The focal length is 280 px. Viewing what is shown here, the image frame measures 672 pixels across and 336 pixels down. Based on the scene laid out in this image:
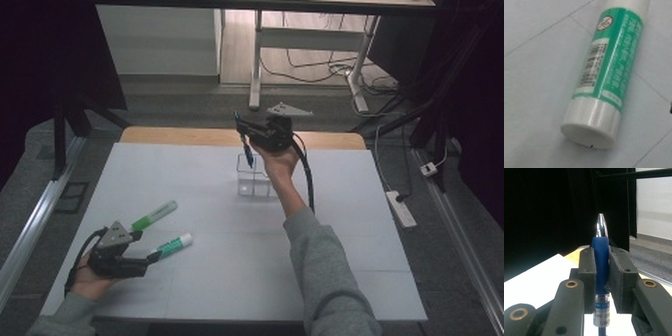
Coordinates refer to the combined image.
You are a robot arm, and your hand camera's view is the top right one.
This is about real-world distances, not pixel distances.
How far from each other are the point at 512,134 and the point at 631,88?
0.222 feet

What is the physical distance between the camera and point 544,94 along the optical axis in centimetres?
14.9

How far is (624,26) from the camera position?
14.5 cm

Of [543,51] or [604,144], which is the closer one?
[604,144]

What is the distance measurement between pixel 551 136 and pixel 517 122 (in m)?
0.019

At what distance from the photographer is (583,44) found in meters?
0.169

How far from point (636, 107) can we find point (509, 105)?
6.6cm

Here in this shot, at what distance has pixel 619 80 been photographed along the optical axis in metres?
0.131

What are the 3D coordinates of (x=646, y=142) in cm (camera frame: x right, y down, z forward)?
(2.9, 2.9, 14.1)

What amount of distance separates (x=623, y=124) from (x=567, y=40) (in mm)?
61

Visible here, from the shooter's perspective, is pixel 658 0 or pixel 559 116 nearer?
pixel 559 116

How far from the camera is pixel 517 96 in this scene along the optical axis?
147mm

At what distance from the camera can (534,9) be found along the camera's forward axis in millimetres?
180

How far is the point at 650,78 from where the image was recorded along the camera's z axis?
160 millimetres

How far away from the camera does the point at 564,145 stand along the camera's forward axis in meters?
0.136

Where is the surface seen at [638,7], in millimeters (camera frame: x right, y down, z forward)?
(27, -41, 156)

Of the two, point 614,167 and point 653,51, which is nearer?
point 614,167

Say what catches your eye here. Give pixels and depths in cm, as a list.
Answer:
- green-and-white glue stick (609,65): 13.2 cm
